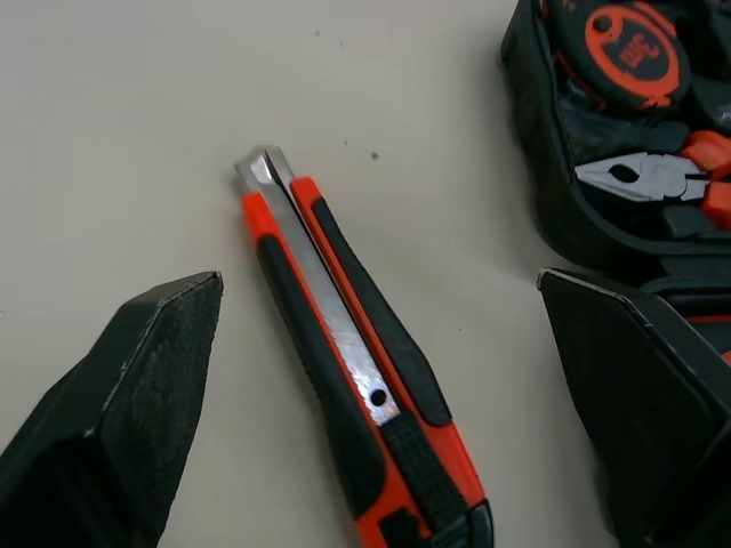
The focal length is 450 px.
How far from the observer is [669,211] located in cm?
16.0

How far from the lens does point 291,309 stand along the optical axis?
0.139 m

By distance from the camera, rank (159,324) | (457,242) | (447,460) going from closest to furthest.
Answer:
(159,324), (447,460), (457,242)

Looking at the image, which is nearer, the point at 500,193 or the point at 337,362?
the point at 337,362

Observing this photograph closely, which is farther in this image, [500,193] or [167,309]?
[500,193]

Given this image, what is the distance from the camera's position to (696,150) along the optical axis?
0.174 meters

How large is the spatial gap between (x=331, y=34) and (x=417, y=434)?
0.167m

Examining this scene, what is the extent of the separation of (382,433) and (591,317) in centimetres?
6.8

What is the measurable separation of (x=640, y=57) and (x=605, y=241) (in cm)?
8.4

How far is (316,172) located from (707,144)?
153 millimetres

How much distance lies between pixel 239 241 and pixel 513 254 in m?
0.095

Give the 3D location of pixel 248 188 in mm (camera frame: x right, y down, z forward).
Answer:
(-41, -30, 158)

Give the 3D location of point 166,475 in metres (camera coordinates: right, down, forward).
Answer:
(-0.031, 0.031, 0.069)

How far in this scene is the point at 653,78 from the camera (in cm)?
17.8

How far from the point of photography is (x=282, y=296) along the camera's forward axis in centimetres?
14.1

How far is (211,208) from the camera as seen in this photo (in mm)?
155

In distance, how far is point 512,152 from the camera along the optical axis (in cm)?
17.8

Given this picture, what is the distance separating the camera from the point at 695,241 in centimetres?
15.8

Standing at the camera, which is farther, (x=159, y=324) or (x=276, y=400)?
(x=276, y=400)

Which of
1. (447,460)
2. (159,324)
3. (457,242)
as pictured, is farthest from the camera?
(457,242)

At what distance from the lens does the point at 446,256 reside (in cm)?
15.6

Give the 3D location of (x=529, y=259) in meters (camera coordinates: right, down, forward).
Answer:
(0.058, -0.005, 0.160)
